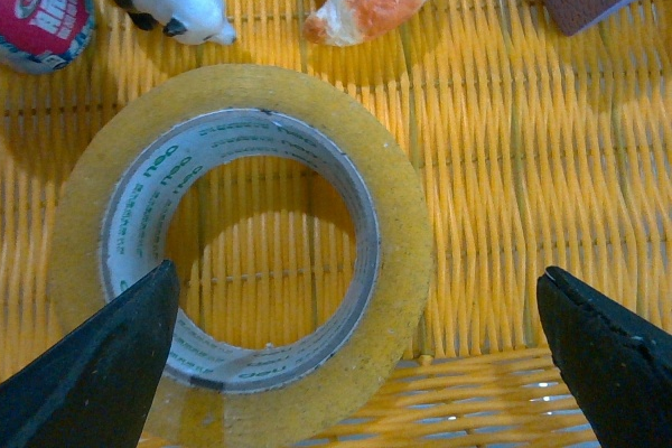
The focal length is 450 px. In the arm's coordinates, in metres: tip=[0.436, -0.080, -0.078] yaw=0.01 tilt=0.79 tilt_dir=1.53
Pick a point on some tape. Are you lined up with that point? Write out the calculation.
Tape: at (403, 248)
Where the gripper would land if lowered vertically: (321, 289)
Error right in the picture: about 0.018 m
Error up in the picture: about 0.011 m
Picture right, in the arm's axes = (cos(yaw), sin(yaw)) = (cos(0.01), sin(0.01)) = (1.000, 0.010)
Picture up, in the arm's axes = (-sin(yaw), cos(yaw)) = (-0.010, 1.000)
Move = error right * picture right + error up * picture up = 0.018 * (1.000, 0.010) + 0.011 * (-0.010, 1.000) = (0.018, 0.011) m
Target = tip + move = (0.436, -0.080) + (0.018, 0.011) = (0.454, -0.069) m
Length of the move = sqrt(0.018^2 + 0.011^2) = 0.021 m
Lined up (within 0.02 m)? 0.021 >= 0.02, so no
